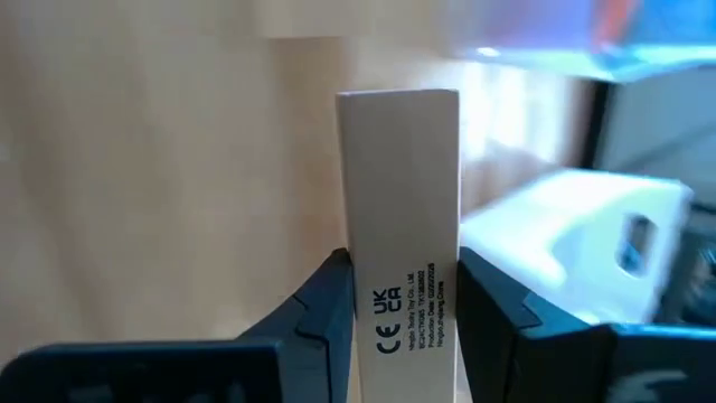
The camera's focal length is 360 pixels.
Query: What's the distance from my viewpoint to the spot at 243,221? [mm] Format: JSON
Result: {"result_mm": 160}
Query: Does the tan bar @ 399,213 lie beyond 73 mm of the camera? Format: JSON
Result: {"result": true}
Query: Is the spot at 602,309 located more distant from the camera compared to the spot at 288,233? Format: JSON
Result: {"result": true}
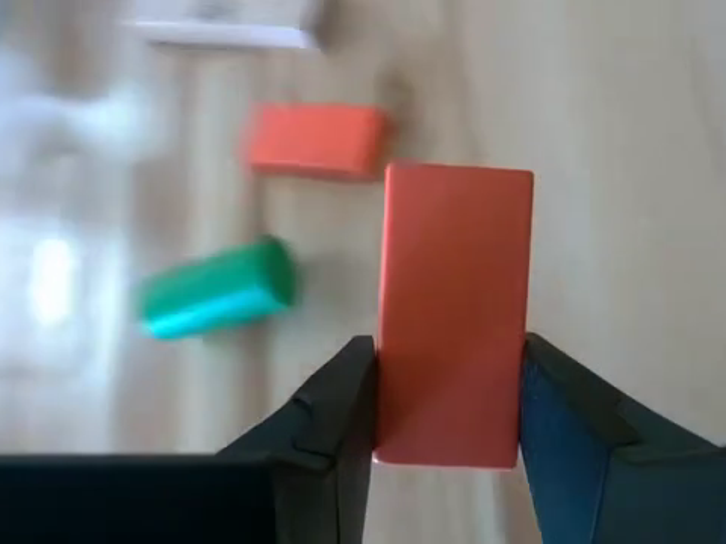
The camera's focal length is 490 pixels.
Query: What's the distance from my viewpoint to the red bar @ 456,304? [mm] Format: JSON
Result: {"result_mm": 90}
Query: Does the spot at 58,361 lie beyond 170 mm of the camera? Format: JSON
Result: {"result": true}
Query: Is the spot at 241,130 located more distant from the camera compared to the spot at 330,289? Format: JSON
Result: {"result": true}
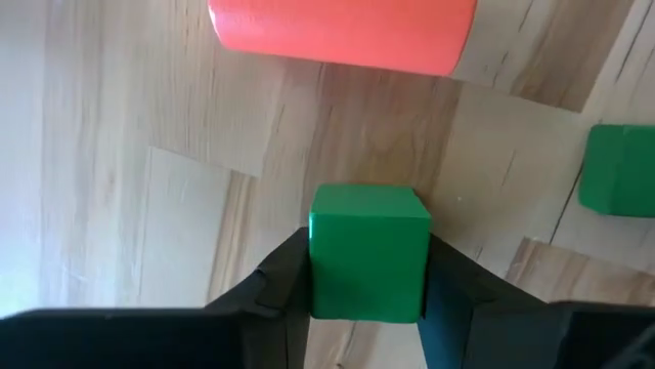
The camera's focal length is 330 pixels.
Query: What's the distance from my viewpoint to the green block @ 369,251? [mm] Format: JSON
Result: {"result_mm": 84}
Query: Does the spot at 304,48 lie beyond 70 mm of the camera? Format: JSON
Result: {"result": true}
Query: Is the spot at 370,255 located more distant from the camera compared to the spot at 257,207? Format: JSON
Result: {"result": false}
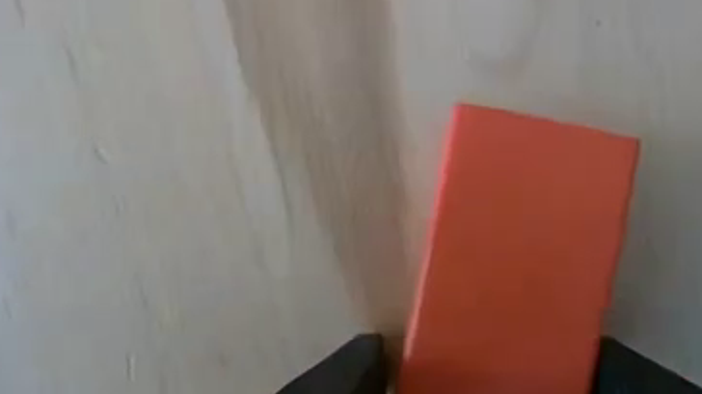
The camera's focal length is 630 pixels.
Query: What's the distance from my viewpoint to the spot at 89,47? [mm] Format: JSON
Result: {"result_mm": 115}
Query: Does the red block @ 519,294 lie beyond 170 mm of the camera? Format: JSON
Result: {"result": false}
